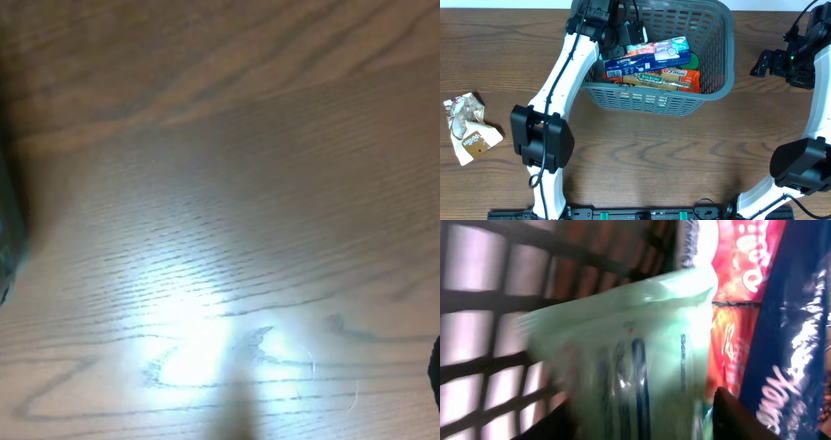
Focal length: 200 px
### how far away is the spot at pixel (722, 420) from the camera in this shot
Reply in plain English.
7 cm, roughly.

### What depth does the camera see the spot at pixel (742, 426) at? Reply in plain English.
I'd estimate 6 cm.

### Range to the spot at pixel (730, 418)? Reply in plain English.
Maybe 6 cm.

